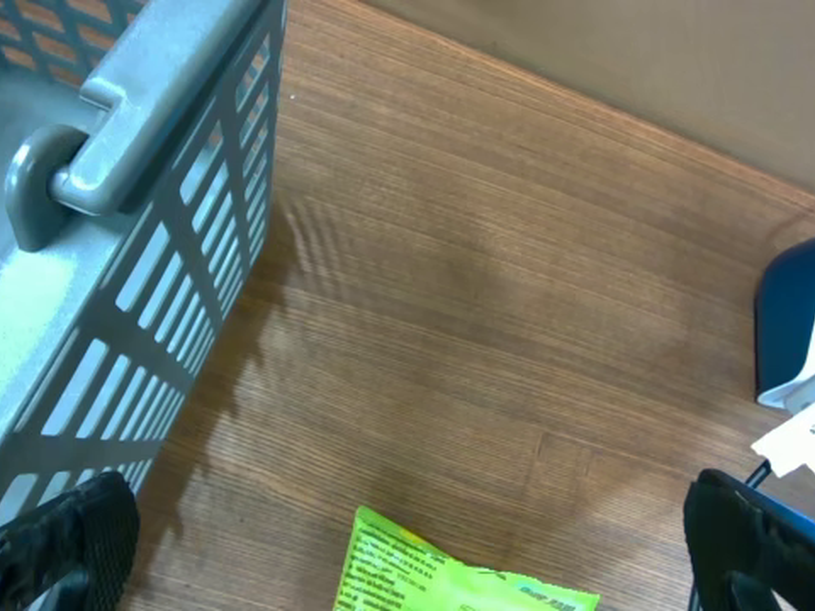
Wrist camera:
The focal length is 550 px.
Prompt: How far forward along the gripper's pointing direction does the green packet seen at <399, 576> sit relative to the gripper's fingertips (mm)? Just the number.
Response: 141

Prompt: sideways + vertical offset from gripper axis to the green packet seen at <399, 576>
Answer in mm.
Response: 7 to the left / 201 down

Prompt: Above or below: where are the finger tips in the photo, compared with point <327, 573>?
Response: above

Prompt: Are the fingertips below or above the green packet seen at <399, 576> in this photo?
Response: above

